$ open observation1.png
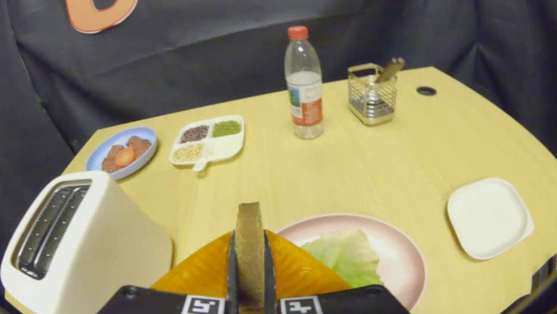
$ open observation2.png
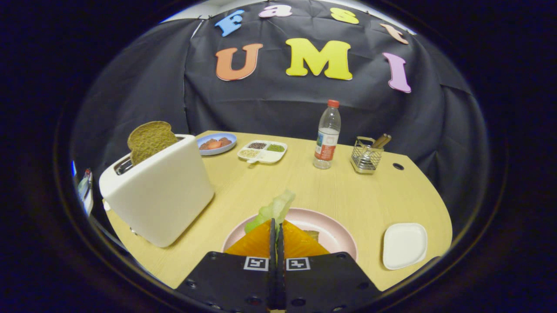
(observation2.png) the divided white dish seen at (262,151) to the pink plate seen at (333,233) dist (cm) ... 38.4
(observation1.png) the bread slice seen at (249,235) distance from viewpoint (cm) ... 13.5
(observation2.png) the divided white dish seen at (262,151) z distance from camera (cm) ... 50.3
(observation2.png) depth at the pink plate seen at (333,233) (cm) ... 20.5
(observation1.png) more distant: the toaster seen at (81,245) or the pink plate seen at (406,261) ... pink plate
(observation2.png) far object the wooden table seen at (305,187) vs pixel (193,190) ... wooden table seen at (305,187)
